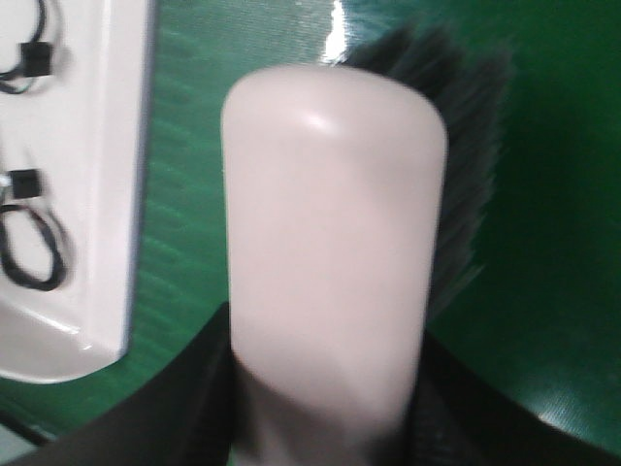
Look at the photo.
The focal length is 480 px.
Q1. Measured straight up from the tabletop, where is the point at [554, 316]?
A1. 0.0 cm

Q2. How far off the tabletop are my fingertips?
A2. 8.4 cm

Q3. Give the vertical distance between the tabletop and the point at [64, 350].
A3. 1.6 cm

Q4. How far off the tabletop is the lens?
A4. 18.5 cm

